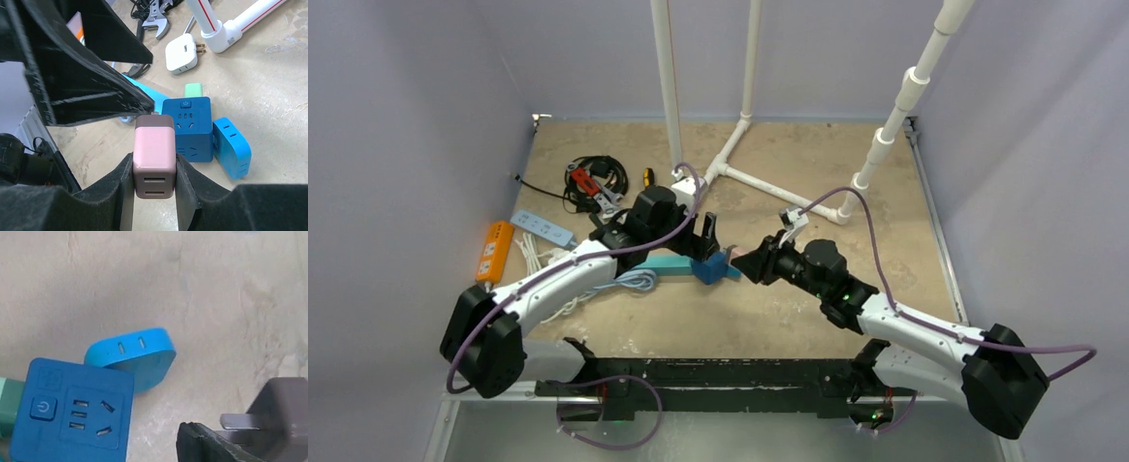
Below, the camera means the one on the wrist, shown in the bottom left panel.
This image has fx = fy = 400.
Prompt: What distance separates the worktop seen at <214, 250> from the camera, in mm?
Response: 338

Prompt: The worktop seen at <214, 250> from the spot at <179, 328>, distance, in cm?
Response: 7.3

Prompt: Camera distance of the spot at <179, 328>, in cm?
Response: 31.9

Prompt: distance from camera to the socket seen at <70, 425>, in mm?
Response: 200

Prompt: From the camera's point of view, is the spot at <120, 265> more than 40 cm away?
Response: no

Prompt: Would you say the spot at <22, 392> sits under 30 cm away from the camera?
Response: yes

